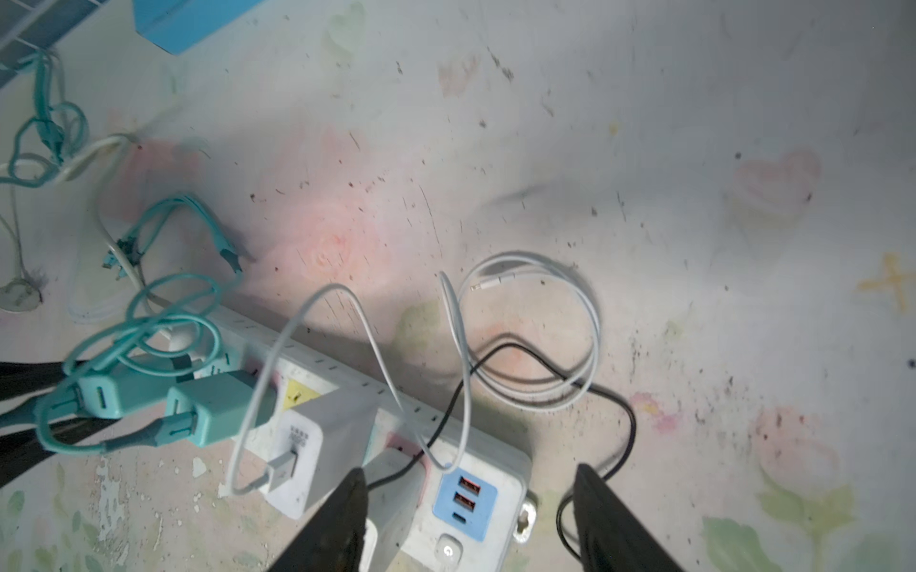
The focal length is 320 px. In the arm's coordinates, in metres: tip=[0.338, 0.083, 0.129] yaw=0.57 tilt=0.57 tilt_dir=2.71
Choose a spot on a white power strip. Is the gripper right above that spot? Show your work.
White power strip: at (310, 374)
Going straight down, the gripper lands at: (525, 381)
Gap right in the image ~ -0.141 m
Gap up in the image ~ 0.000 m
Image right, in the arm's axes = (cos(yaw), sin(yaw)) = (cos(0.57), sin(0.57)) = (0.842, 0.540)
Image up, in the arm's axes = (-sin(yaw), cos(yaw)) = (-0.540, 0.842)
Move = gap right * image right + gap up * image up = -0.141 * (0.842, 0.540) + 0.000 * (-0.540, 0.842) = (-0.119, -0.076) m
Goal = tip + move = (0.338, 0.083) + (-0.119, -0.076) = (0.219, 0.007) m
Distance to move = sqrt((-0.119)**2 + (-0.076)**2) = 0.141 m
Lined up (within 0.02 m)? 0.141 >= 0.02, so no
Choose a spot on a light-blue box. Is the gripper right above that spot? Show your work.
Light-blue box: at (173, 22)
Going straight down, the gripper lands at: (525, 381)
Gap right in the image ~ -0.296 m
Gap up in the image ~ 0.269 m
Image right, in the arm's axes = (cos(yaw), sin(yaw)) = (cos(0.57), sin(0.57)) = (0.842, 0.540)
Image up, in the arm's axes = (-sin(yaw), cos(yaw)) = (-0.540, 0.842)
Move = gap right * image right + gap up * image up = -0.296 * (0.842, 0.540) + 0.269 * (-0.540, 0.842) = (-0.394, 0.067) m
Goal = tip + move = (0.338, 0.083) + (-0.394, 0.067) = (-0.056, 0.150) m
Distance to move = sqrt((-0.394)**2 + 0.067**2) = 0.400 m
Lined up (within 0.02 m)? 0.400 >= 0.02, so no
